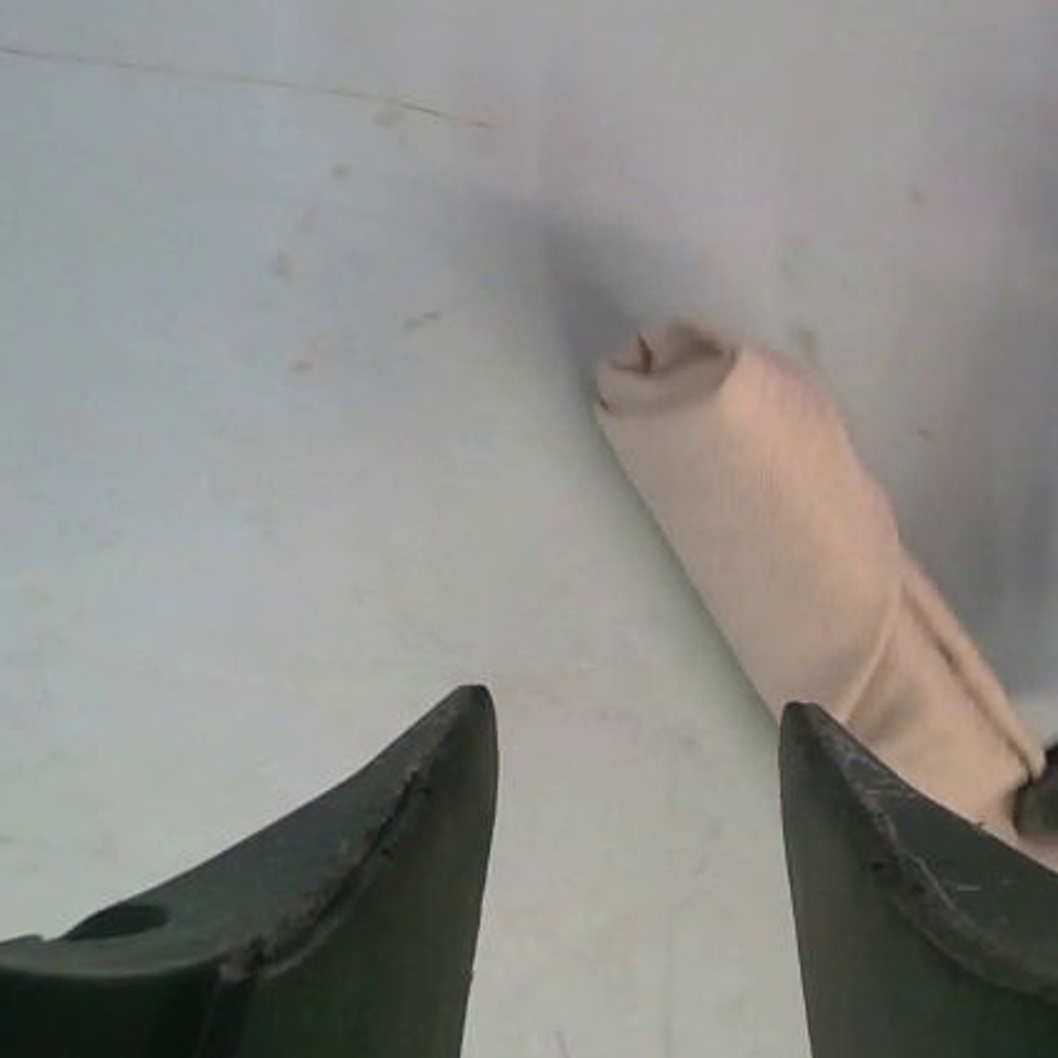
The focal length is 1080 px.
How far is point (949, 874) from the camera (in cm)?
8.5
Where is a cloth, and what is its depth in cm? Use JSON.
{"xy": [721, 426], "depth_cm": 26.1}
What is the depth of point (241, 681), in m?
0.241
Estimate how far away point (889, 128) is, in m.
0.344
